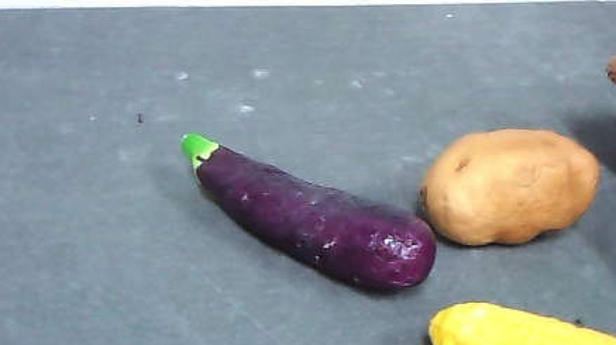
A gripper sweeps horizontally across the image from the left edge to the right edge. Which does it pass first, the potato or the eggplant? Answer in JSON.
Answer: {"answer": "the eggplant"}
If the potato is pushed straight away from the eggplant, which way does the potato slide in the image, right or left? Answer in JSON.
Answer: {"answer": "right"}
